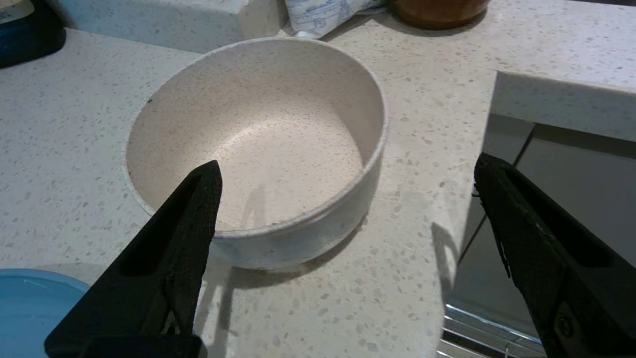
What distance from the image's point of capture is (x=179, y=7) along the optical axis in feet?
0.933

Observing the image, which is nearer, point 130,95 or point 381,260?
point 381,260

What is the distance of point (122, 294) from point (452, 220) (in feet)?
0.496

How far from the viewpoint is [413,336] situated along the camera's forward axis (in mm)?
144

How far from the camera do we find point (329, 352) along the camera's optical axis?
146mm

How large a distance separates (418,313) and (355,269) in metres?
0.034

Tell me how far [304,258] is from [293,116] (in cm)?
10.9

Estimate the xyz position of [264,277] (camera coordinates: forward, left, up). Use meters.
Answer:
(0.171, 0.026, -0.049)

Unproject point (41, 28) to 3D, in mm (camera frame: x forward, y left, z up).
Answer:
(330, 261, 142)

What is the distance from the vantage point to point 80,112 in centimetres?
28.2

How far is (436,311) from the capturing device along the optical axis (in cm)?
14.9

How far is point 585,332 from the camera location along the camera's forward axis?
66mm

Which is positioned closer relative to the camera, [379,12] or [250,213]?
[250,213]

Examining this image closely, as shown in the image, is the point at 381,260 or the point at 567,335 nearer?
the point at 567,335

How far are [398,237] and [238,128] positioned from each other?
0.126 m

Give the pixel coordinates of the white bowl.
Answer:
[257, 148]

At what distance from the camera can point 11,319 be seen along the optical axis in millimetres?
170

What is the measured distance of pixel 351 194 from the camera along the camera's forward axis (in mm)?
139
